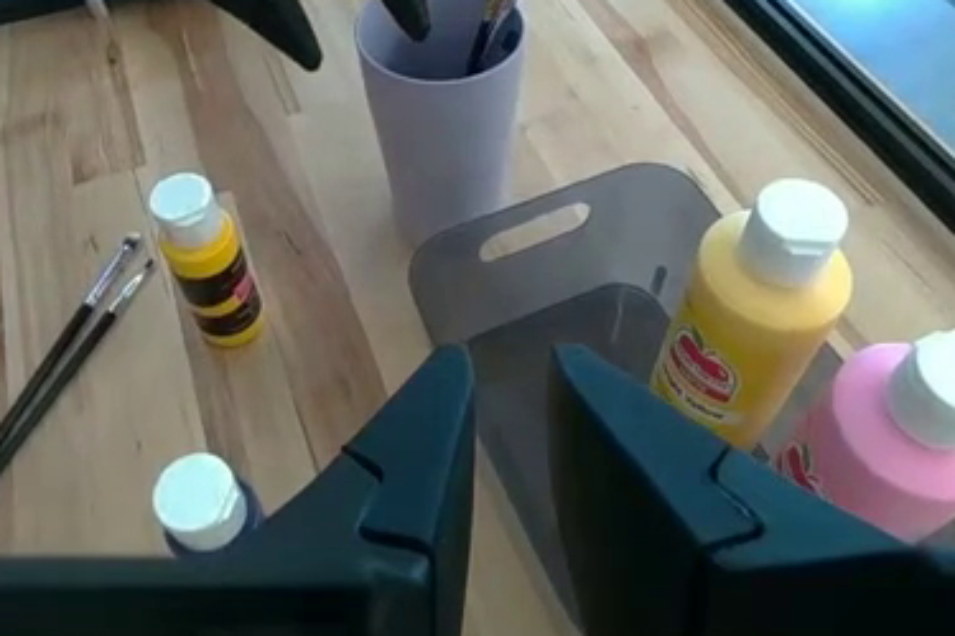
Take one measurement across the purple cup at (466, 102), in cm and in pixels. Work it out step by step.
Physical span ≈ 6.5 cm
Edge pixels: (375, 123), (517, 91)
Apparent span = √((517 − 375)² + (123 − 91)²) = 146 px
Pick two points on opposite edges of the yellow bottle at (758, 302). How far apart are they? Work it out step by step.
Physical span ≈ 4.5 cm
Edge pixels: (696, 263), (820, 342)
Apparent span = √((820 − 696)² + (342 − 263)²) = 147 px
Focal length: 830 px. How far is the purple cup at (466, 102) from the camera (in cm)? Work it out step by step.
Distance = focal length × physical span ÷ apparent span = 830 × 6.5 ÷ 146 = 37.0 cm
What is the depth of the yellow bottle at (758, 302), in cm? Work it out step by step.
Distance = focal length × physical span ÷ apparent span = 830 × 4.5 ÷ 147 = 25.4 cm
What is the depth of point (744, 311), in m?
0.26
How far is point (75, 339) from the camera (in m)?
0.41
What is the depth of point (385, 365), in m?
0.41
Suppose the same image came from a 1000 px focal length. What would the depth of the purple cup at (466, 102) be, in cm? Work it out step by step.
Distance = focal length × physical span ÷ apparent span = 1000 × 6.5 ÷ 146 = 44.5 cm
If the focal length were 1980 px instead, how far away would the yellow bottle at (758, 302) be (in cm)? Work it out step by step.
Distance = focal length × physical span ÷ apparent span = 1980 × 4.5 ÷ 147 = 60.6 cm
